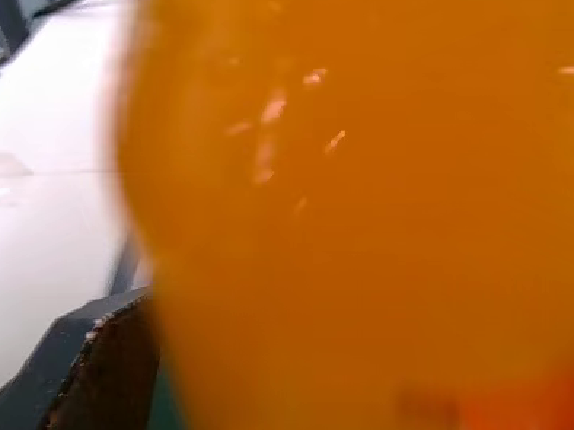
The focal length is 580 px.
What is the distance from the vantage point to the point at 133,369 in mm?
77

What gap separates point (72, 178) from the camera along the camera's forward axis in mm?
336

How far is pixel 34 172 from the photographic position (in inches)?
13.54

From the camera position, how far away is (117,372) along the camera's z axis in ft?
0.239

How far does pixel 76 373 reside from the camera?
0.211 ft

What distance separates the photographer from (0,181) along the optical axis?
0.339 metres

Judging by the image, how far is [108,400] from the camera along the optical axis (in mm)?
70

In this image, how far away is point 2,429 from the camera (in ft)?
0.193
